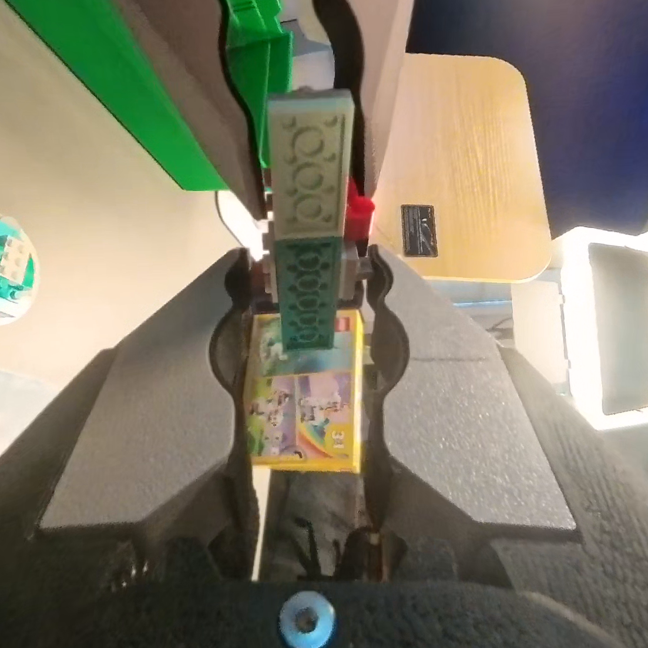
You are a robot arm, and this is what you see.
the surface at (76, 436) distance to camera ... 7.6 cm
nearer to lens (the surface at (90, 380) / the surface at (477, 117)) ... the surface at (90, 380)
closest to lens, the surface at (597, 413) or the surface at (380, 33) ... the surface at (380, 33)
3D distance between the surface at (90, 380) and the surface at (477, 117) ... 65.1 cm
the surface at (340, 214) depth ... 11.0 cm
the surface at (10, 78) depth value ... 27.2 cm
